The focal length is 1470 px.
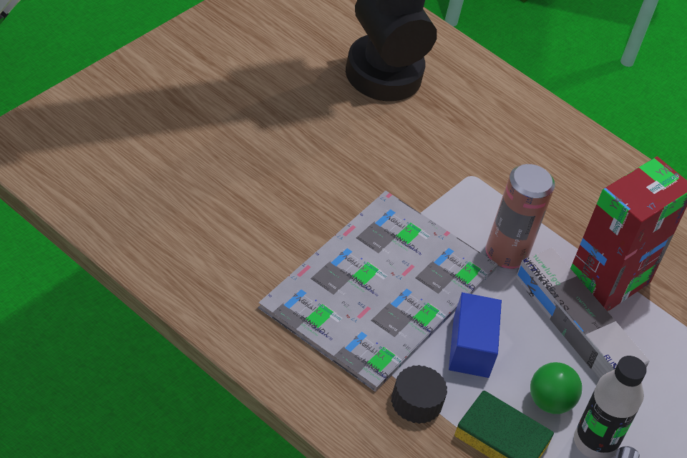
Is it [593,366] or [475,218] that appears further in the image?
[475,218]

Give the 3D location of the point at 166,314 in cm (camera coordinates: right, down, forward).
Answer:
(-19.8, 9.5, 163.8)

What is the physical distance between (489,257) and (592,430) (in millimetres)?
282

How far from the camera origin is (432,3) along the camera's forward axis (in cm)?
312.6

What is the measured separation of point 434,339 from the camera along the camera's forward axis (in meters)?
1.671

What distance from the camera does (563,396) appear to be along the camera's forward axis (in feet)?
5.207

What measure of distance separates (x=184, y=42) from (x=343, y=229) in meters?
0.378

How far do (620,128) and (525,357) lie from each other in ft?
4.486

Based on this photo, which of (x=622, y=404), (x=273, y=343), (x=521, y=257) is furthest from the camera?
(x=521, y=257)

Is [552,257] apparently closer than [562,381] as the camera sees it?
No

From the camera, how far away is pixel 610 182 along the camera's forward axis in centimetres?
188.8

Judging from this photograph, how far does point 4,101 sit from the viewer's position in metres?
2.740

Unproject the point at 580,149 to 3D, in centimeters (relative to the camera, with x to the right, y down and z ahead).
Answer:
(31.0, -10.4, 192.1)

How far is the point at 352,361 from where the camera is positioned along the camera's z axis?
1620 mm

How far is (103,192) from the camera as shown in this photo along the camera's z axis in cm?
174.5

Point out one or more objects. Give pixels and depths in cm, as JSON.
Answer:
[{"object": "box", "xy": [576, 312], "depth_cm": 168.3}, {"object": "sponge", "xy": [502, 430], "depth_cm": 157.1}]

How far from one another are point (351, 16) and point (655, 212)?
598 millimetres

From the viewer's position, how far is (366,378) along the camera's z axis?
63.28 inches
